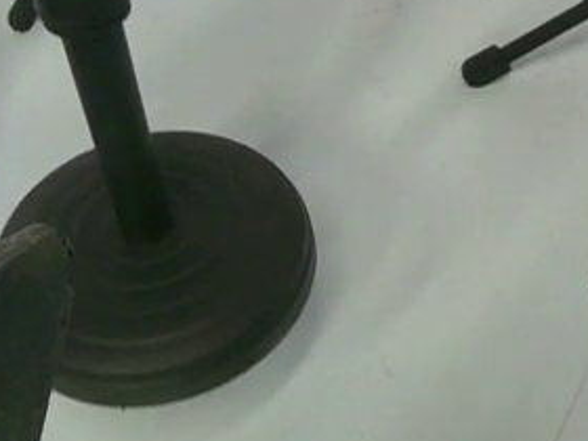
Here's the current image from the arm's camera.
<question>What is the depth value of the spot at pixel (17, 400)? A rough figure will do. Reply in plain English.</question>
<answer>It's roughly 5 inches from the lens.</answer>
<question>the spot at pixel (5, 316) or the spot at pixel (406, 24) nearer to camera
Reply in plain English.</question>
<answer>It looks like the spot at pixel (5, 316) is nearer.</answer>
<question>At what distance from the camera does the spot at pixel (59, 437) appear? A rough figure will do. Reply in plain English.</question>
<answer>It's about 14 inches away.</answer>
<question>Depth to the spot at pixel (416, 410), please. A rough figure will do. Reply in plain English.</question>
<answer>Roughly 13 inches from the viewpoint.</answer>
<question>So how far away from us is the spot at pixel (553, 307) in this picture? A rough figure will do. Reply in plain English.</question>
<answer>Looks like 14 inches.</answer>
